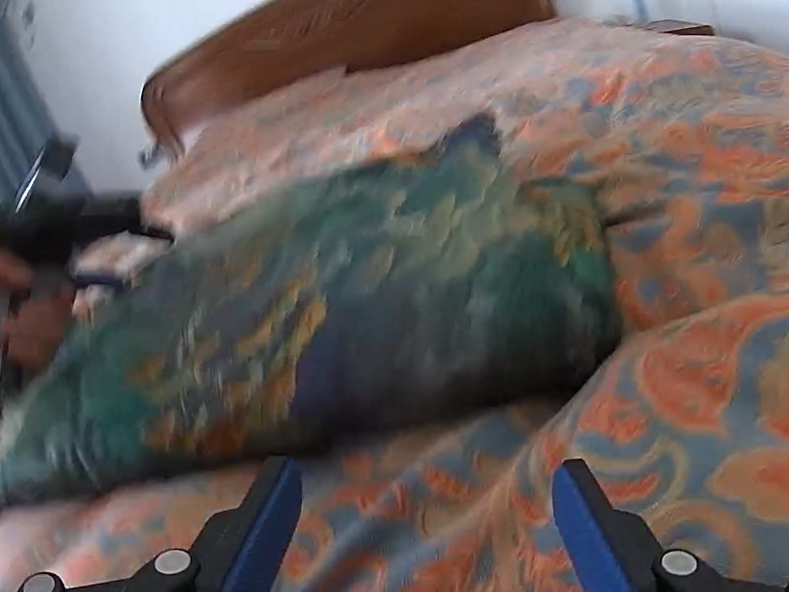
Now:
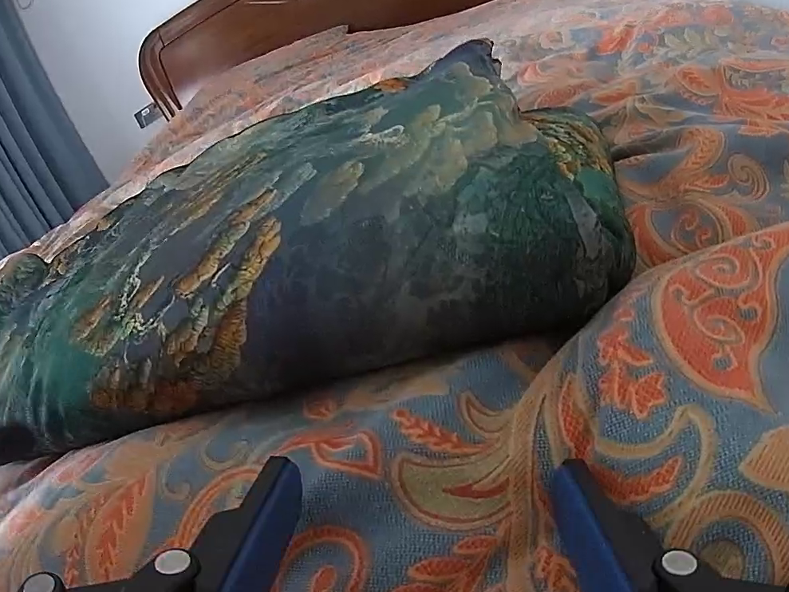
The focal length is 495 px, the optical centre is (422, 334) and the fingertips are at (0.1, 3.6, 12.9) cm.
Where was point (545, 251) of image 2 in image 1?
[542, 326]
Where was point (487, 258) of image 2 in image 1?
[495, 332]
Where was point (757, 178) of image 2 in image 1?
[732, 243]
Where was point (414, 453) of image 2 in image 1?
[435, 500]
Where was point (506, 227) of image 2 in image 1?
[511, 305]
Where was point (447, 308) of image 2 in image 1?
[463, 372]
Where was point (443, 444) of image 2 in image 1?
[459, 491]
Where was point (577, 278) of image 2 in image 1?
[568, 346]
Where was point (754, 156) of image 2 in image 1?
[730, 224]
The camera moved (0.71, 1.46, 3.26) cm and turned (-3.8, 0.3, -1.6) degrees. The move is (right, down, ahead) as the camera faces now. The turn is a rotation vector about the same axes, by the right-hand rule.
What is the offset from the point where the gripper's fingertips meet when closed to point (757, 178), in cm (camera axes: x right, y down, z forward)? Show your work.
Match in image 1: (732, 243)
Lens distortion: too large to triangulate
Depth by eye ≈ 17.8 cm
Right of the camera ≈ 15.1 cm
Down from the camera ≈ -7.1 cm
From the fingertips = (right, down, depth) − fingertips = (15.1, -7.1, 17.8) − (0.1, 3.6, 12.9) = (15.0, -10.7, 4.9) cm
Between the fingers? no
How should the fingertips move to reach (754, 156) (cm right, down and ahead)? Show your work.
Match in image 1: (730, 224)
Lens distortion: too large to triangulate
Depth by eye ≈ 18.2 cm
Right of the camera ≈ 15.5 cm
Down from the camera ≈ -8.3 cm
From the fingertips = (right, down, depth) − fingertips = (15.5, -8.3, 18.2) − (0.1, 3.6, 12.9) = (15.4, -11.9, 5.3) cm
Between the fingers? no
